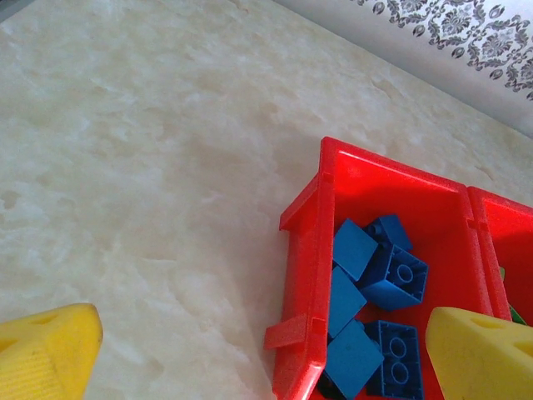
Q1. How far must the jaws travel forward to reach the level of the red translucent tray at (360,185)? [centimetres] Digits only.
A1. 15.8

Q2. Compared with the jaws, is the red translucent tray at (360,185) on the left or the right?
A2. right

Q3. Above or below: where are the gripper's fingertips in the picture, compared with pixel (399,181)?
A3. below

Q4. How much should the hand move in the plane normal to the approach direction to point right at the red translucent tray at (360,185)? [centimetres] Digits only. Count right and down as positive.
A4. 7.2, 2.4

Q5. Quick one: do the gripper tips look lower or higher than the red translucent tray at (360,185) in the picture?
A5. lower

